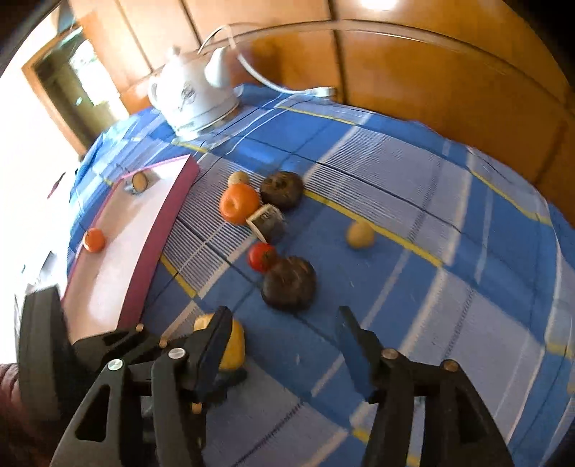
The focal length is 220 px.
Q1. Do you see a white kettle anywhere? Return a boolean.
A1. True

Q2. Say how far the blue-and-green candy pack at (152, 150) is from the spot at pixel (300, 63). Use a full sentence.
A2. I'd need a view that shows the blue-and-green candy pack, and this one doesn't.

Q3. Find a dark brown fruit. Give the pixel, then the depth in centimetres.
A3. (289, 283), 16.5 cm

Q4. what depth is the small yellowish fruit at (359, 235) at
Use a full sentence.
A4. Along the camera's viewing axis, the small yellowish fruit at (359, 235) is 18.0 cm out.

